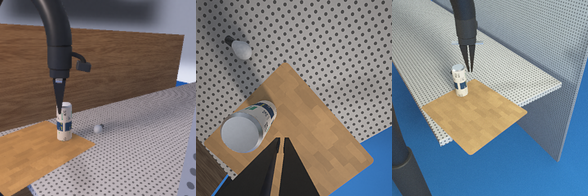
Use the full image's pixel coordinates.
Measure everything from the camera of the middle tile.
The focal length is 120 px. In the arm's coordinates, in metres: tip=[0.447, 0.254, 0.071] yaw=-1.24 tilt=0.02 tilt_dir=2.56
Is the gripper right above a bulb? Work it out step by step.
Bulb: at (239, 48)
Going straight down, the gripper lands at: (286, 117)
Offset right in the picture ≈ -0.089 m
Offset up in the picture ≈ 0.139 m
Picture right, in the arm's axes = (cos(yaw), sin(yaw)) = (cos(-1.24), sin(-1.24)) = (0.325, -0.946)
Picture up, in the arm's axes = (-sin(yaw), cos(yaw)) = (0.946, 0.325)
Move = offset right · picture right + offset up · picture up = -0.089 · (0.325, -0.946) + 0.139 · (0.946, 0.325) = (0.103, 0.129) m
New position = tip + move = (0.447, 0.254) + (0.103, 0.129) = (0.550, 0.383) m
Distance to move = √(0.103² + 0.129²) = 0.165 m
Lined up (within 0.02 m)? 0.165 ≥ 0.02, so no
